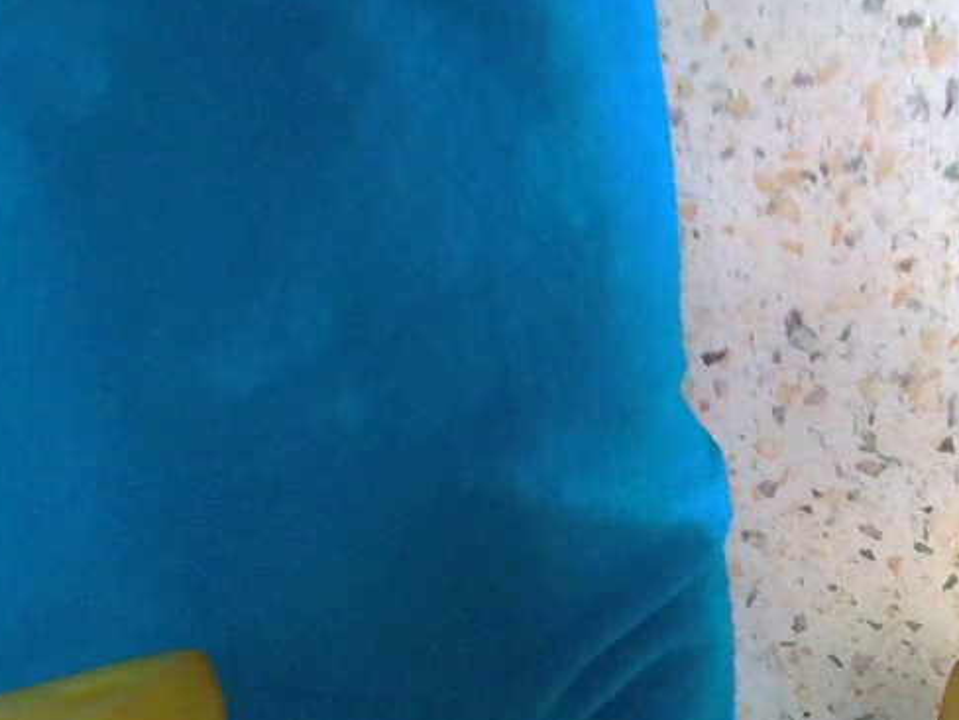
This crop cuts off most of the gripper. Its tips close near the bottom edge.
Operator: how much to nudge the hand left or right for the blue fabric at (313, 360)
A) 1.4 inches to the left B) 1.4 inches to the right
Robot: A
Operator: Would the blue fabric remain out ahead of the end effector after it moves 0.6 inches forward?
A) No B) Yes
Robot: B
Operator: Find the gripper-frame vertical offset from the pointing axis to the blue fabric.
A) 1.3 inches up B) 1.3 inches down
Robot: A
